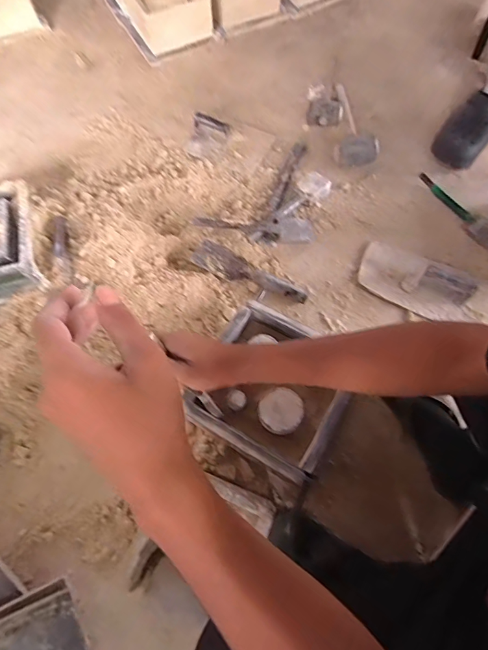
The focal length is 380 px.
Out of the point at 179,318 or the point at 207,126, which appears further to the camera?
the point at 207,126

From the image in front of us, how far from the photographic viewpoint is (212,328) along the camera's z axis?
0.819 metres

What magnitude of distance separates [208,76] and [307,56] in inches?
11.81

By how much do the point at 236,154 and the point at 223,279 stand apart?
38.3 cm

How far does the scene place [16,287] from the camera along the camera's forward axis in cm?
80.2

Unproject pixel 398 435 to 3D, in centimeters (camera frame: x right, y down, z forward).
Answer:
(29.3, 21.0, 72.7)

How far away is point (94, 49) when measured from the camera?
117.6 cm

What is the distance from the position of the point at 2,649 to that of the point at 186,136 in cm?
109.7

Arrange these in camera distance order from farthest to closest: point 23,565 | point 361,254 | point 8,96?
1. point 8,96
2. point 361,254
3. point 23,565

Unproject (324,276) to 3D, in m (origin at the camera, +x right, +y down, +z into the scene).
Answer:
(0.183, -0.109, 0.865)

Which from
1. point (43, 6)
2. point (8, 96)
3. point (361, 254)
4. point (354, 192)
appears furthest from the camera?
point (43, 6)

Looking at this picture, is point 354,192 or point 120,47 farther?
point 120,47

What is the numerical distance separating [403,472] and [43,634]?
64.1cm

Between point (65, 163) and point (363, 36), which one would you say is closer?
point (65, 163)

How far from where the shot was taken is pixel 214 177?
97.6cm

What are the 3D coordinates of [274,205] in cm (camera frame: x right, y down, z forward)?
(7.7, -29.6, 94.9)

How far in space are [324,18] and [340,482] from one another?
4.344 ft

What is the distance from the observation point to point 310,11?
119.7 centimetres

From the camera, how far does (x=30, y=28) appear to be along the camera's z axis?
1.183 meters

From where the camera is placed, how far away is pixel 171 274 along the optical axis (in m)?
0.813

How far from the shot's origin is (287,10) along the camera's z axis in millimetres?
1196

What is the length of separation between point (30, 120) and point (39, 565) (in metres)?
1.087

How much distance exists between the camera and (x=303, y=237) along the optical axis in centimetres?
89.1
